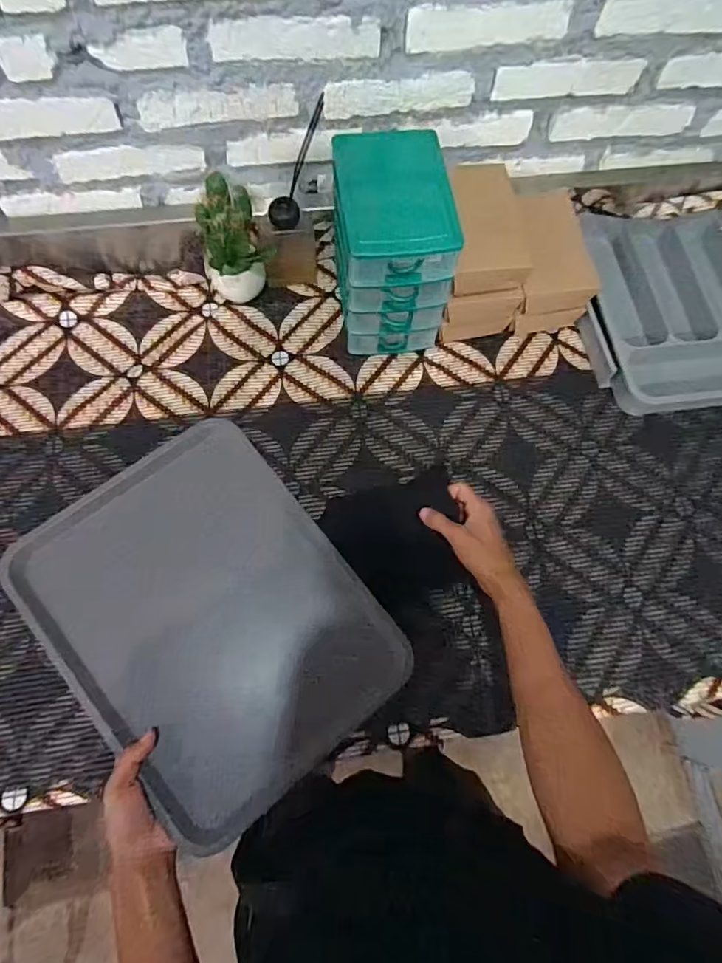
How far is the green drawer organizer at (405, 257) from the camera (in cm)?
68.5
